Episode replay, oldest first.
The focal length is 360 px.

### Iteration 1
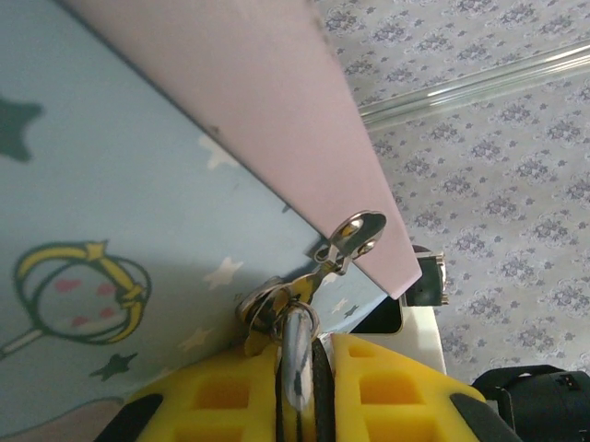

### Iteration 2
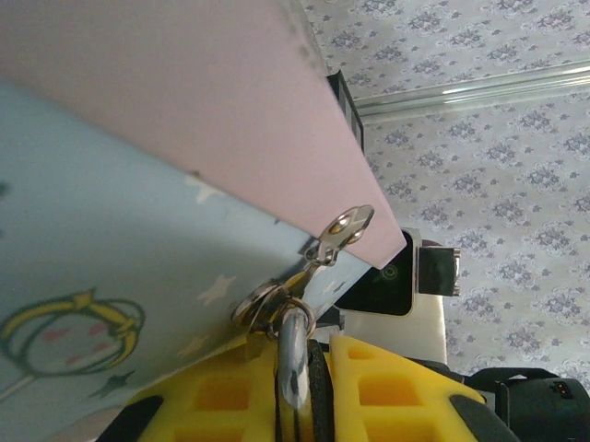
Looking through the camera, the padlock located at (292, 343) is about 6 centimeters away.
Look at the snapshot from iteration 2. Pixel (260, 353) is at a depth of 8 centimeters.
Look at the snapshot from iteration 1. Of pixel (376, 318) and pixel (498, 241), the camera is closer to pixel (376, 318).
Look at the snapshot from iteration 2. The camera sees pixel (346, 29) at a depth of 60 centimeters.
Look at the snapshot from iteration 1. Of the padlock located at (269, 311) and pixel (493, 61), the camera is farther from pixel (493, 61).
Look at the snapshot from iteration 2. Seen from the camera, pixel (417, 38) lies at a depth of 61 centimeters.
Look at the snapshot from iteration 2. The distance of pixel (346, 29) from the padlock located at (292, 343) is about 64 centimeters.
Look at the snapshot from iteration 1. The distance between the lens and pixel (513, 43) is 63 centimeters.
